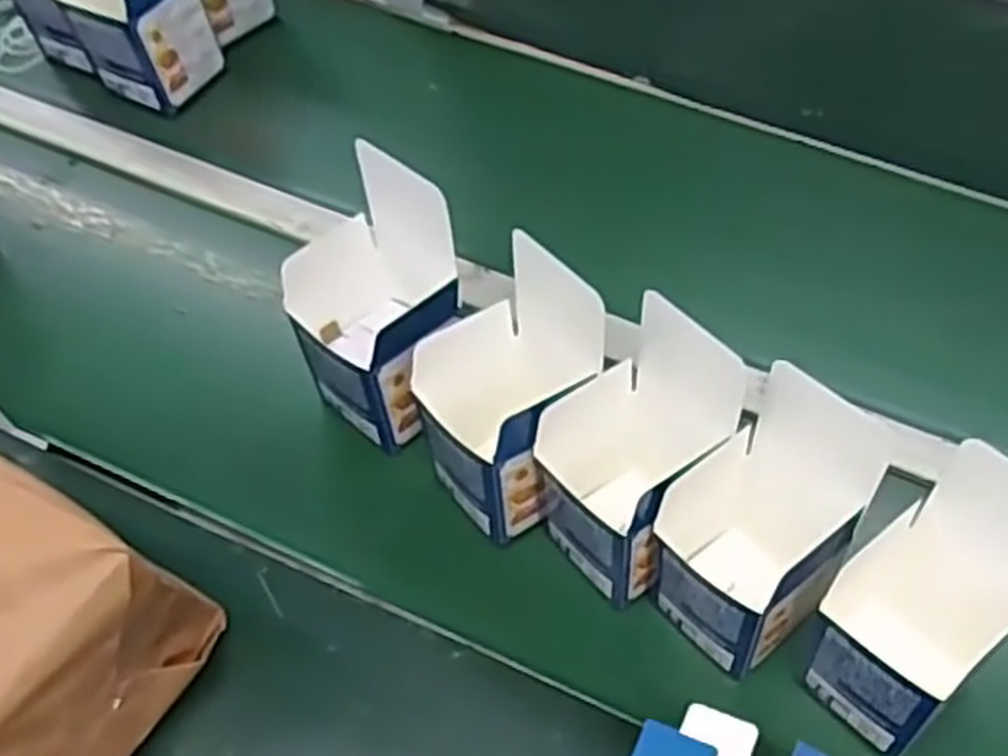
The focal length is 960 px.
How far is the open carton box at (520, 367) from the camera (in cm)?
61.2
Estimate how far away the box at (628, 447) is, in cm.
59.2
